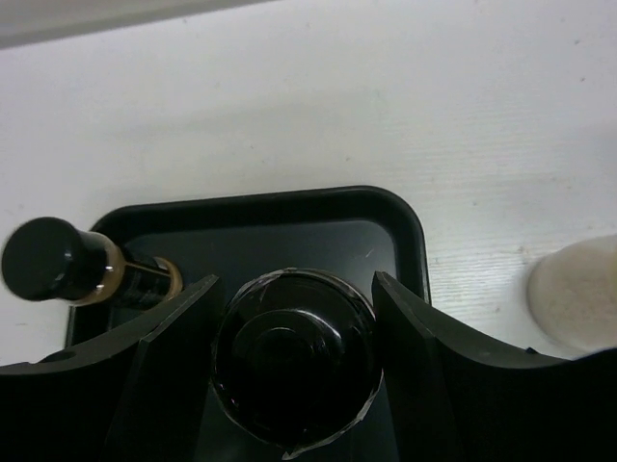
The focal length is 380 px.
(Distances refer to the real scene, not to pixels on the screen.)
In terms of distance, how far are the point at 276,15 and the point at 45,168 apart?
0.793 ft

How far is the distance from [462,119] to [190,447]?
26.4cm

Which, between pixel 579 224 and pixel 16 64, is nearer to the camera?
pixel 579 224

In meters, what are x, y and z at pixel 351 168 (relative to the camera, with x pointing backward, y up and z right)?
(-0.278, 0.048, 0.030)

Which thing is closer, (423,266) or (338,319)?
(338,319)

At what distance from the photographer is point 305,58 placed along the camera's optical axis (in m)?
0.312

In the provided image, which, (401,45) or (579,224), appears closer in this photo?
(579,224)

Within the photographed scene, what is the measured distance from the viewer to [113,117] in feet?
1.081

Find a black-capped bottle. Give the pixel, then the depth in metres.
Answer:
(294, 361), 0.105 metres

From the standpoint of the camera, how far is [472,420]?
2.36 inches

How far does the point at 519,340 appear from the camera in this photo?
0.229m

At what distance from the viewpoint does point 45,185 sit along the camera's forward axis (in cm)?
32.2

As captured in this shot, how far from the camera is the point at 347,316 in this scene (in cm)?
11.3

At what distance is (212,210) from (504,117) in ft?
0.715

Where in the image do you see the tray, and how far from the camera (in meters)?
[318,217], 0.266 meters

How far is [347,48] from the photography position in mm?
308

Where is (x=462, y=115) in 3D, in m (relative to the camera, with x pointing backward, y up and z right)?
(-0.275, 0.087, 0.111)

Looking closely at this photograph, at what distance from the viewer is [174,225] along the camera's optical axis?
28.0cm

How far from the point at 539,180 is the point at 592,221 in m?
0.041
